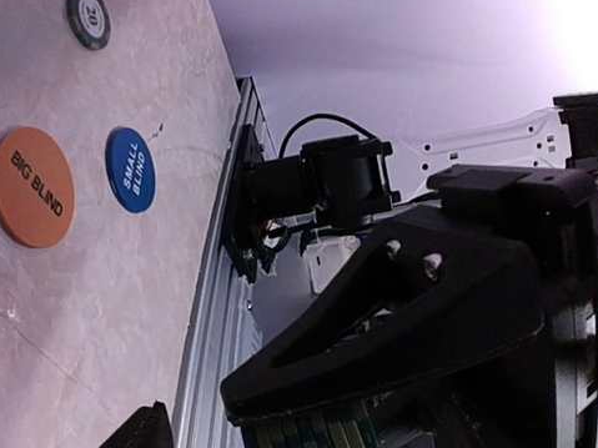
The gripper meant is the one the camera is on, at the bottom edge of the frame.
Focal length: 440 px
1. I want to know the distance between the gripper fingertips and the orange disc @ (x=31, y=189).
about 133 millimetres
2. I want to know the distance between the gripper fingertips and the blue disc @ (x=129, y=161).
about 184 millimetres
